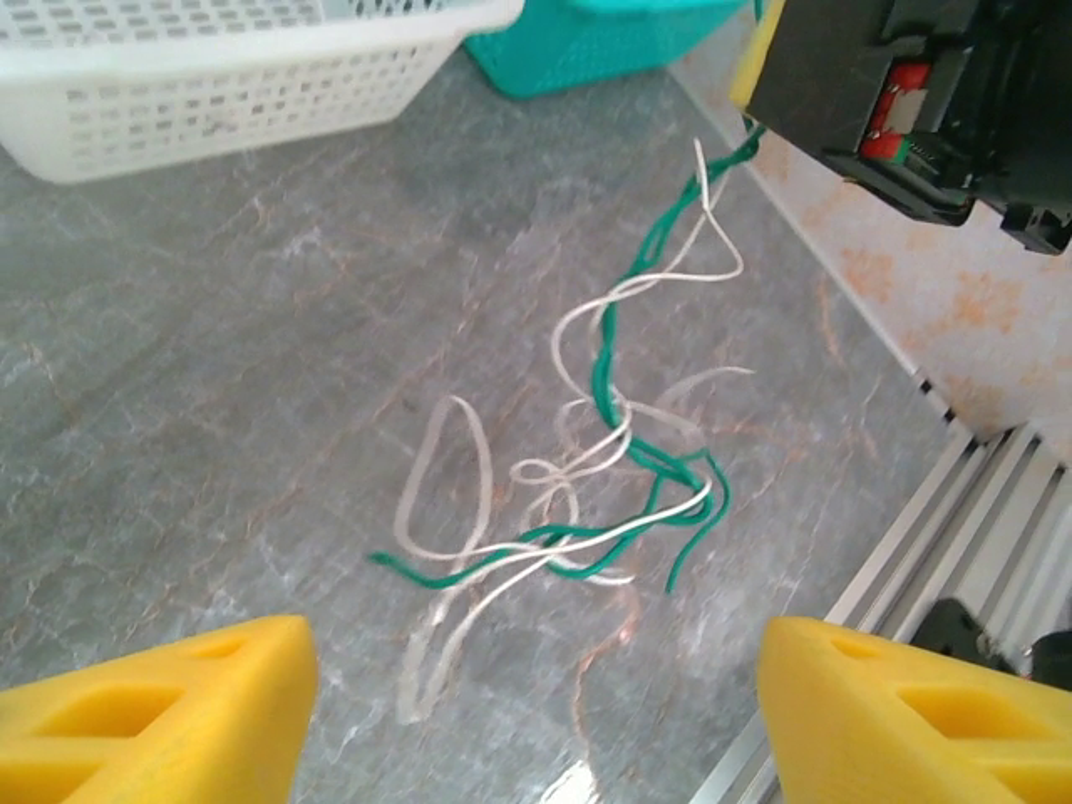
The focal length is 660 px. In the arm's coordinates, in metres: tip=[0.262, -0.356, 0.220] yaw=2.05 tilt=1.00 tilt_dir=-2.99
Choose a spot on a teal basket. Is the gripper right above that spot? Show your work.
Teal basket: pixel (563, 42)
Spot straight below the gripper: (314, 705)
Offset right in the image ≈ 0.078 m
Offset up in the image ≈ 0.348 m
Image right, in the arm's axes = (cos(yaw), sin(yaw)) = (cos(2.05), sin(2.05)) = (-0.461, 0.887)
Image up, in the arm's axes = (-sin(yaw), cos(yaw)) = (-0.887, -0.461)
Move = offset right · image right + offset up · image up = 0.078 · (-0.461, 0.887) + 0.348 · (-0.887, -0.461) = (-0.345, -0.091) m
Target = tip + move = (0.262, -0.356) + (-0.345, -0.091) = (-0.083, -0.447) m
Distance to move = √((-0.345)² + (-0.091)²) = 0.357 m
Lined up (within 0.02 m)? 0.357 ≥ 0.02, so no
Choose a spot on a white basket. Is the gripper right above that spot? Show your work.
White basket: pixel (118, 87)
Spot straight below the gripper: (314, 705)
Offset right in the image ≈ -0.110 m
Offset up in the image ≈ 0.194 m
Image right, in the arm's axes = (cos(yaw), sin(yaw)) = (cos(2.05), sin(2.05)) = (-0.461, 0.887)
Image up, in the arm's axes = (-sin(yaw), cos(yaw)) = (-0.887, -0.461)
Move = offset right · image right + offset up · image up = -0.110 · (-0.461, 0.887) + 0.194 · (-0.887, -0.461) = (-0.121, -0.187) m
Target = tip + move = (0.262, -0.356) + (-0.121, -0.187) = (0.141, -0.543) m
Distance to move = √((-0.121)² + (-0.187)²) = 0.223 m
Lined up (within 0.02 m)? 0.223 ≥ 0.02, so no
